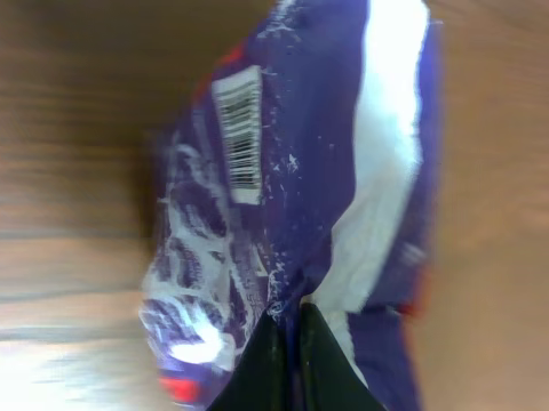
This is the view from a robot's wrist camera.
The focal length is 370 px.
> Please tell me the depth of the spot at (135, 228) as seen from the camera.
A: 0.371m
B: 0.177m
B
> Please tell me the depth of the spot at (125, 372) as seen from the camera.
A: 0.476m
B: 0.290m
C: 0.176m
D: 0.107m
C
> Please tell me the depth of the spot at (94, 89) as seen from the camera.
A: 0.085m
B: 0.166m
B
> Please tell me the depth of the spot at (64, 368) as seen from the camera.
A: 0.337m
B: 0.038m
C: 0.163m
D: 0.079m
C
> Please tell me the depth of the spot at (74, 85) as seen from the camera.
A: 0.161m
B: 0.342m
A
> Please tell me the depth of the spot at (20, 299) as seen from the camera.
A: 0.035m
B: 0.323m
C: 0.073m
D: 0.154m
D
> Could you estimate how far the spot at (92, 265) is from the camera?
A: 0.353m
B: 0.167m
B
